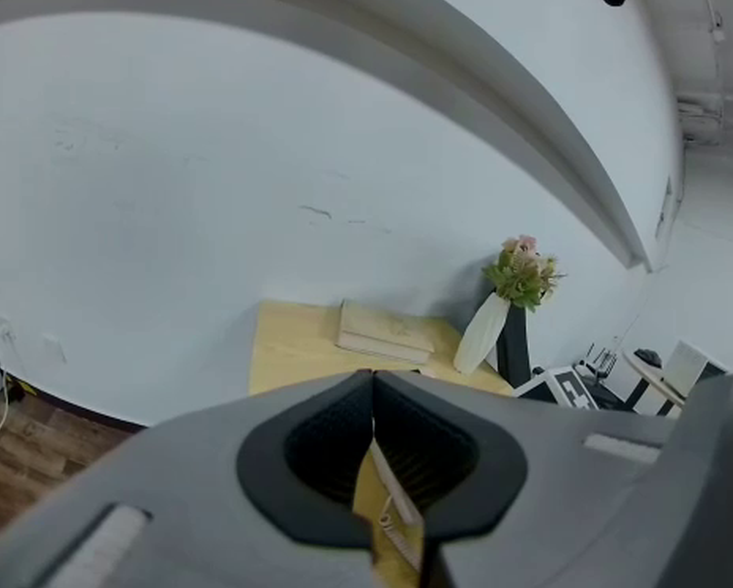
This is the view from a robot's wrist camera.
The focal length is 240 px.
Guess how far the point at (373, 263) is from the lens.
0.663 m
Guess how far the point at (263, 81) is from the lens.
0.369 m
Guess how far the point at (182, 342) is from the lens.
0.589 m
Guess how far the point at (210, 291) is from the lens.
0.553 m
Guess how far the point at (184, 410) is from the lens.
0.700 m
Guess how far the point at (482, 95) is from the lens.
0.516 m
